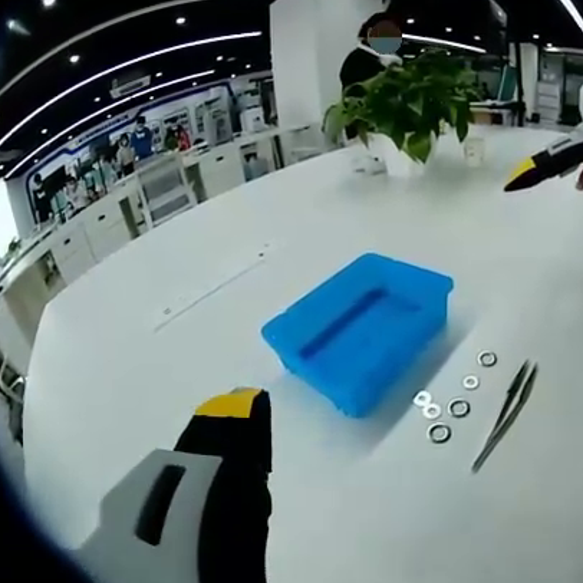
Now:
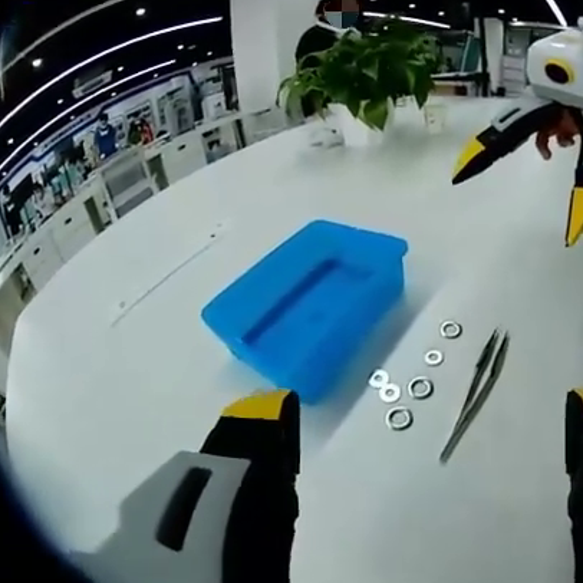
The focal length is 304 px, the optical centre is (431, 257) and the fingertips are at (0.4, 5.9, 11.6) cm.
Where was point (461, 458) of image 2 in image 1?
[491, 470]
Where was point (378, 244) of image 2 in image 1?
[425, 280]
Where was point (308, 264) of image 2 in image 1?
[358, 293]
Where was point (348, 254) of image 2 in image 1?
[395, 286]
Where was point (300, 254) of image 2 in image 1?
[352, 283]
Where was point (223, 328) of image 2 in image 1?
[281, 344]
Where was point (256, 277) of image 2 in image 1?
[313, 302]
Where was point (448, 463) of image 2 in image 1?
[479, 472]
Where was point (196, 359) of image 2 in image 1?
[244, 372]
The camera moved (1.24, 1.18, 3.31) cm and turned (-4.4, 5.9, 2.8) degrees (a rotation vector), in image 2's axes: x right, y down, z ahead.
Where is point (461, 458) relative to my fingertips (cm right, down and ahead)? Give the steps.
Match in image 1: (491, 470)
Lens distortion: too large to triangulate
Depth: about 16.4 cm
Right of the camera: about 1.9 cm
Down from the camera: about 12.9 cm
From the fingertips = (right, down, depth) - fingertips = (1.9, 12.9, 16.4) - (0.4, 5.9, 11.6) = (1.5, 7.0, 4.8) cm
If I closed now, would that point be between the fingertips? no
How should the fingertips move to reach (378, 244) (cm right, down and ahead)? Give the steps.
Match in image 1: (425, 280)
Lens distortion: too large to triangulate
Depth: about 28.6 cm
Right of the camera = (x - centre x) * depth / focal length = (378 - 431) * 28.6 / 304 = -5.0 cm
Down from the camera = (y - centre y) * depth / focal length = (244 - 257) * 28.6 / 304 = -1.2 cm
From the fingertips = (right, down, depth) - fingertips = (-5.0, -1.2, 28.6) - (0.4, 5.9, 11.6) = (-5.4, -7.1, 17.0) cm
If I closed now, would that point be between the fingertips? no
